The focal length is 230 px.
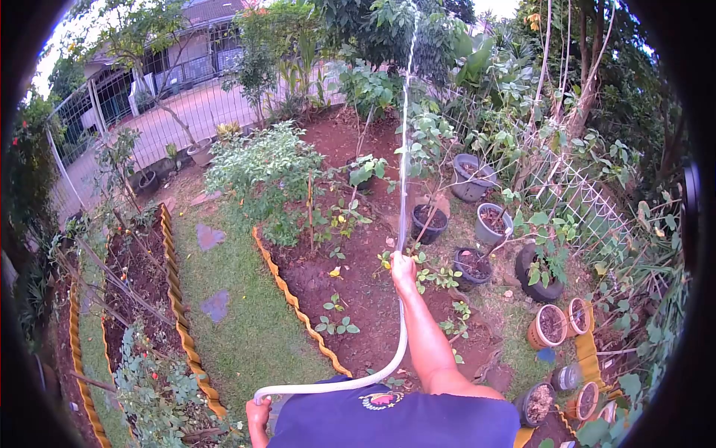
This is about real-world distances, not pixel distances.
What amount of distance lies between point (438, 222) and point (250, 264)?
1.769 m

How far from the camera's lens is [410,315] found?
1.608 ft

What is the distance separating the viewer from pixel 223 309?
4.711 ft

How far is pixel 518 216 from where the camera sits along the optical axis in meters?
1.366

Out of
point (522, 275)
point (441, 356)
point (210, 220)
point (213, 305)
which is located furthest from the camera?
point (210, 220)

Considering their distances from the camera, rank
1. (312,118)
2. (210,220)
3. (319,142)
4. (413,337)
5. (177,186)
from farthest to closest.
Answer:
(312,118)
(319,142)
(177,186)
(210,220)
(413,337)

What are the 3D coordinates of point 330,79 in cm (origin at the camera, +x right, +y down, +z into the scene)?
(-16.9, -122.9, 173.0)

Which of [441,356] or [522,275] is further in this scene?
[522,275]

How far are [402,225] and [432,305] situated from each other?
124.0 cm

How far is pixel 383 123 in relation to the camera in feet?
11.178

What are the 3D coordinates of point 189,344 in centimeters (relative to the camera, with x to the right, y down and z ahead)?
(-110.6, 86.2, 110.5)

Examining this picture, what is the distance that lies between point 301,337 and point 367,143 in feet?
9.000

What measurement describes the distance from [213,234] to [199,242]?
165 mm

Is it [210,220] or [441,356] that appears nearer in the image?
[441,356]

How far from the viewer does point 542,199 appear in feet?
7.880

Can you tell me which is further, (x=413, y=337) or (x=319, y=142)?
(x=319, y=142)

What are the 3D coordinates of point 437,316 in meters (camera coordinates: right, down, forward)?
(0.650, 0.719, 1.501)

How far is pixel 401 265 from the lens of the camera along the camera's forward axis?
0.544 meters

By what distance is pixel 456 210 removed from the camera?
102.99 inches

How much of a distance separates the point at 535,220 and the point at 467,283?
2.485ft

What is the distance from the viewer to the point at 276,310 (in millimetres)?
1517

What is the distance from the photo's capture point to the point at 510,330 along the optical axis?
4.914ft

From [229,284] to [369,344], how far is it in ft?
3.831
